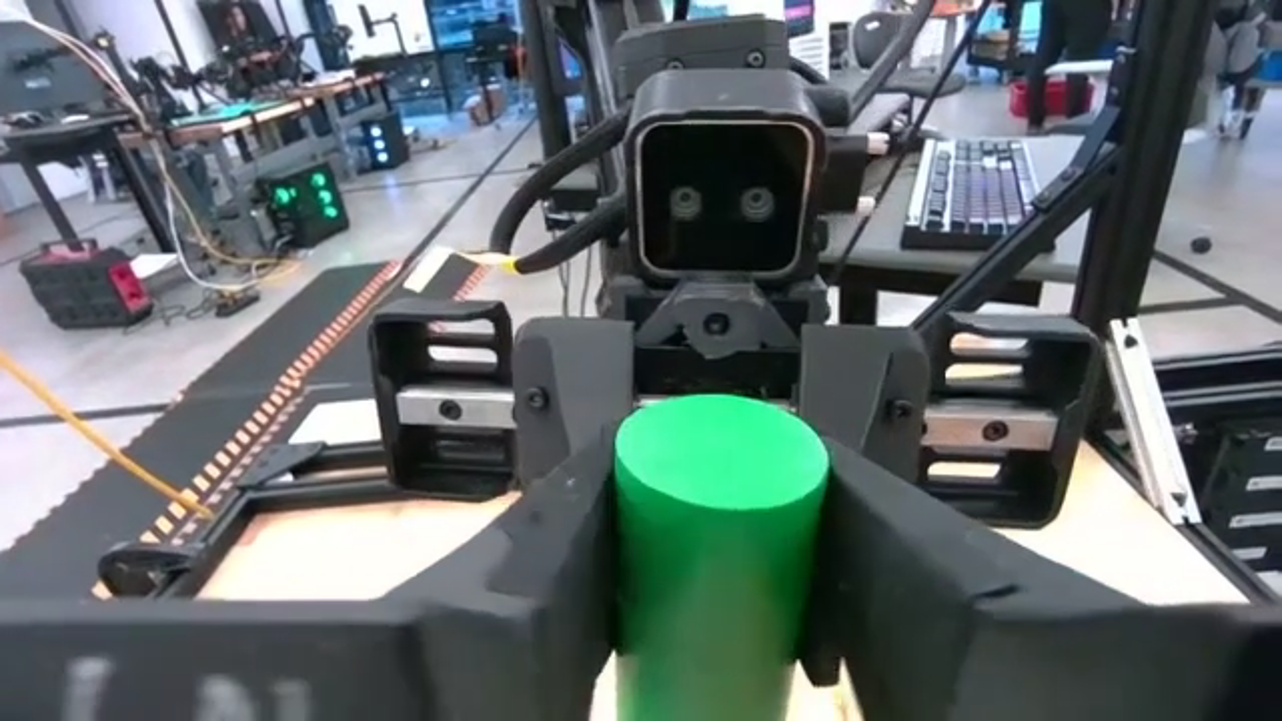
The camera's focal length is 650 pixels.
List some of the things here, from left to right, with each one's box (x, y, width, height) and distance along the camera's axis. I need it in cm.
black red toolbox: [20, 240, 134, 90], 345.1 cm
black computer tower: [260, 162, 91, 86], 430.9 cm
black computer tower: [361, 112, 50, 58], 536.7 cm
computer keyboard: [901, 138, 139, 112], 82.9 cm

